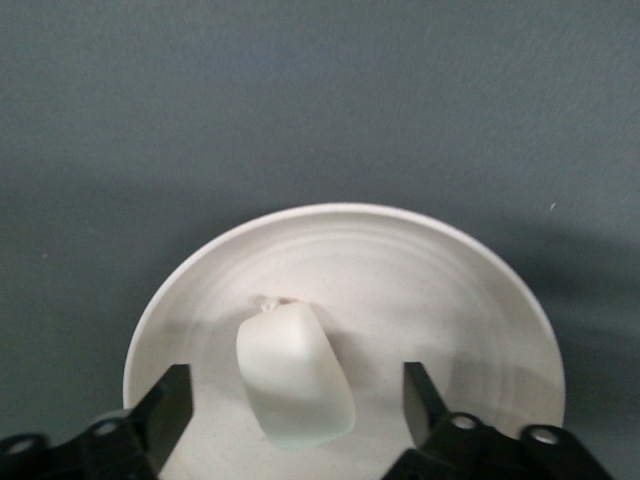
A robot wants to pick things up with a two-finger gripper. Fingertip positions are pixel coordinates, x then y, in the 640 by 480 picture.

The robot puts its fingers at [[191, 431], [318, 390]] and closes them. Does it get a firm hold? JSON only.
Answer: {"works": false, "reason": "finger_hits_object"}

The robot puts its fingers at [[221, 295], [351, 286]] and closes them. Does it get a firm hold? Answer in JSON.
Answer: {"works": false, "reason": "slips"}

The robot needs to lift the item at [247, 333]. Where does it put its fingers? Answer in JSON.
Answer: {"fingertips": [[235, 384], [370, 332]]}

